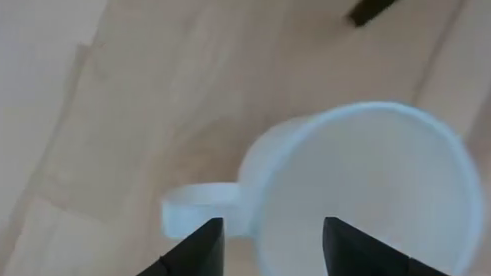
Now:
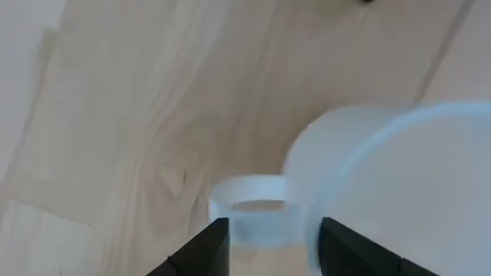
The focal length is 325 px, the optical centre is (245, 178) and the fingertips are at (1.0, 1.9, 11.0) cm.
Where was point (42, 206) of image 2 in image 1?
[64, 206]
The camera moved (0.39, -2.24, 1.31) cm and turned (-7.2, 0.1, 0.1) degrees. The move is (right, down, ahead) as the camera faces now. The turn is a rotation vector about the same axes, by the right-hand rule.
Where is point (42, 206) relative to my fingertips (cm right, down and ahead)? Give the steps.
In image 1: (64, 206)
Lens distortion: small
Corrected for the turn = (64, 206) rotated by (7.2, -0.1, -0.1) degrees = (64, 165)
Parallax in y = 165 - 206 = -41 px
Pixels from centre = 165 - 178 = -13 px
Depth = (focal length * move down - pixels from centre * move ahead) / parallax = (325 * (-2.24) - (-13) * 1.31) / (-41) = (-728 - (-17.03)) / (-41) = -710.97 / (-41) = 17.3 cm
Right of the camera = (x - centre x) * depth / focal length = (42 - 245) * 17.3 / 325 = -10.8 cm
Down from the camera = (y - centre y) * depth / focal length = (206 - 178) * 17.3 / 325 = 1.5 cm
Offset = (right, down, depth) - fingertips = (-10.8, 1.5, 17.3) - (1.0, 1.9, 11.0) = (-11.8, -0.4, 6.3) cm
Would the fingertips close on that exact spot? no
